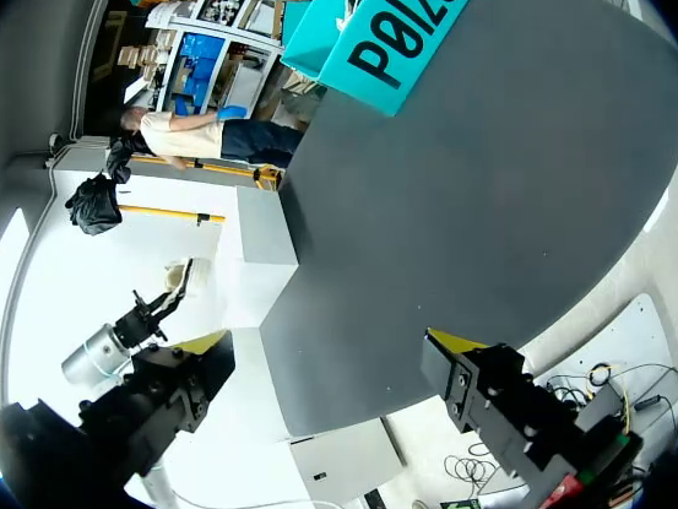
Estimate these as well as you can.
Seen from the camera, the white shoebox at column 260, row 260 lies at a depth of 0.587 meters.
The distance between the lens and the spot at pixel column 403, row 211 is 0.376 meters.
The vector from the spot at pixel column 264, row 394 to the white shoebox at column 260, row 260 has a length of 1.258 meters.
